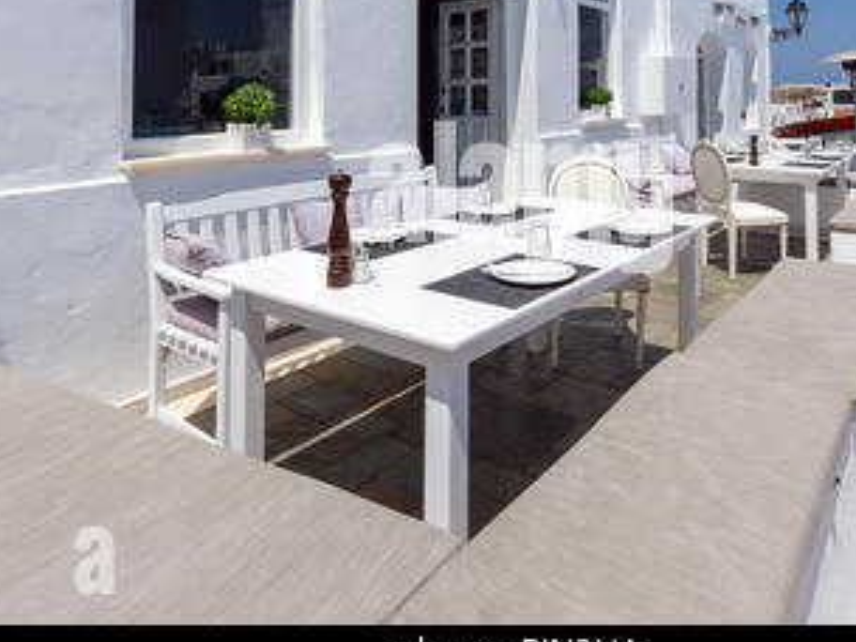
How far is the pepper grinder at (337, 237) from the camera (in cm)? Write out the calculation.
Edges: (340, 171), (339, 289)
Actual size ≈ 33.8 cm
Size in the image = √((340 - 339)² + (289 - 171)²) = 118 px
Focal length ≈ 620 px
Distance from the camera = focal length × actual size / size in the image = 620 × 33.8 / 118 = 177.6 cm
